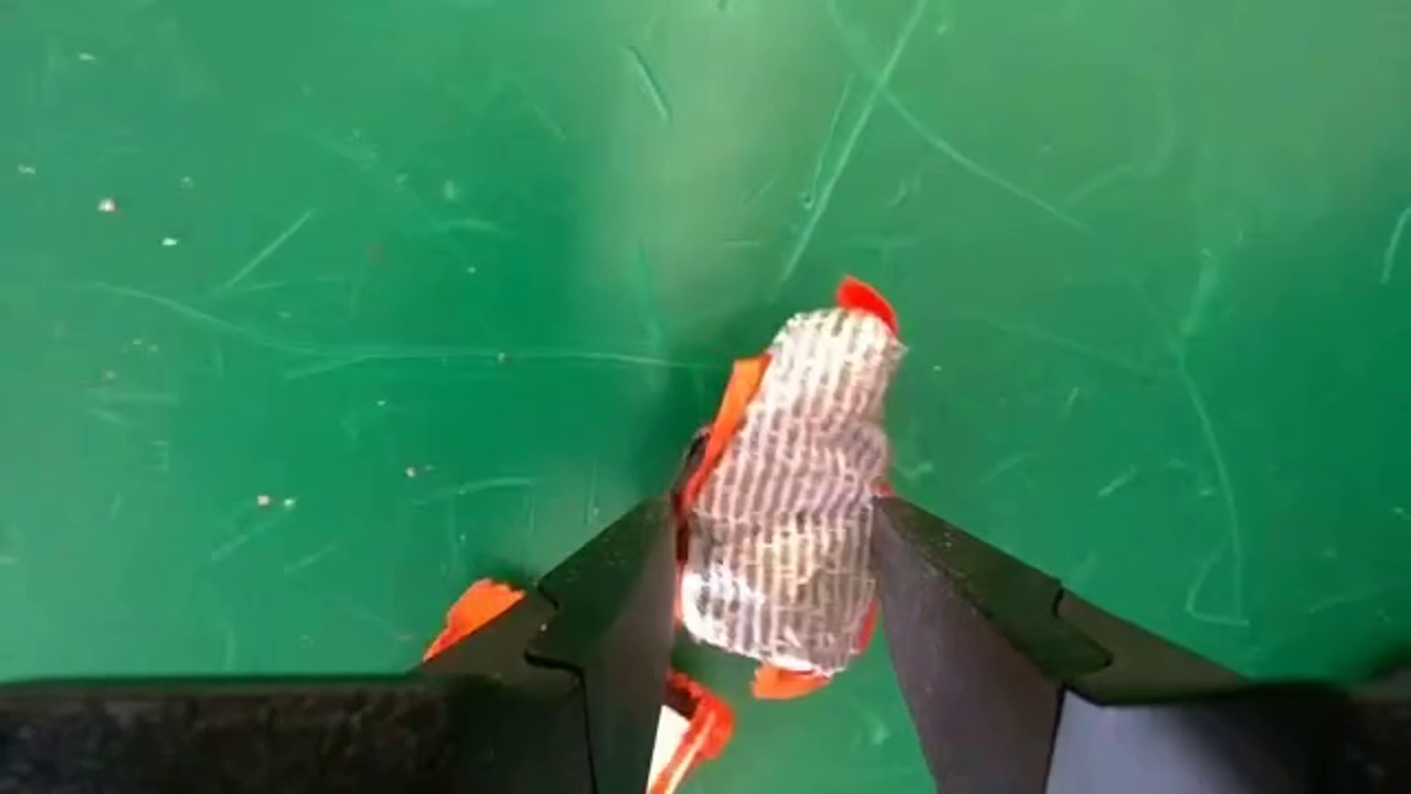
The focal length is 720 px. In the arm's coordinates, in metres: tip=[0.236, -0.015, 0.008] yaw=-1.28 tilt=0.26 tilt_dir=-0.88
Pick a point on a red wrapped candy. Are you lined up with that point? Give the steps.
Red wrapped candy: at (788, 497)
Where the gripper would land: (777, 528)
Gap right in the picture ≈ -0.001 m
Gap up in the picture ≈ 0.008 m
Picture right, in the arm's axes = (cos(yaw), sin(yaw)) = (cos(-1.28), sin(-1.28)) = (0.287, -0.958)
Picture up, in the arm's axes = (-sin(yaw), cos(yaw)) = (0.958, 0.287)
Move = gap right · picture right + gap up · picture up = -0.001 · (0.287, -0.958) + 0.008 · (0.958, 0.287) = (0.007, 0.003) m
Target = tip + move = (0.236, -0.015) + (0.007, 0.003) = (0.243, -0.012) m
Distance to move = √(0.007² + 0.003²) = 0.008 m
Lined up (within 0.02 m)? 0.008 < 0.02, so yes
